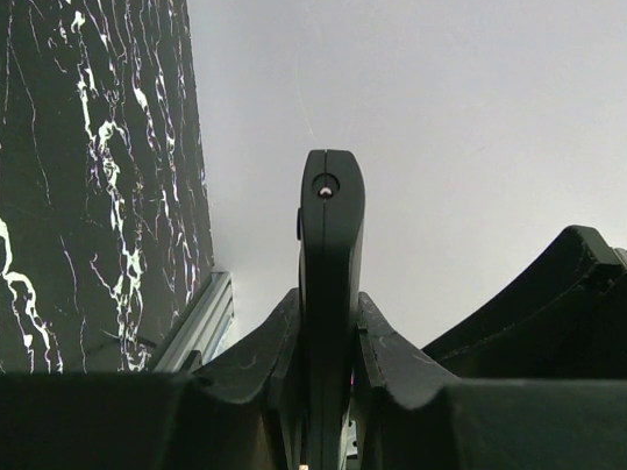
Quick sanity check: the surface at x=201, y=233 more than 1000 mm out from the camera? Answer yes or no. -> no
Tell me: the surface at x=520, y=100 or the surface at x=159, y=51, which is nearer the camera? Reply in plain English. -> the surface at x=159, y=51
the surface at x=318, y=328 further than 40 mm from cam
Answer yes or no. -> yes
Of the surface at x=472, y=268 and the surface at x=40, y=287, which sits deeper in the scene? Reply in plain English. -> Farther: the surface at x=472, y=268
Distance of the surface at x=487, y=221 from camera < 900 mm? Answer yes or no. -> yes
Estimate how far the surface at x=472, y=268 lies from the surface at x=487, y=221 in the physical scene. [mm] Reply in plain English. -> Around 81 mm.
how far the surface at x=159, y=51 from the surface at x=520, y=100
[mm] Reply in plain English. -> ~489 mm
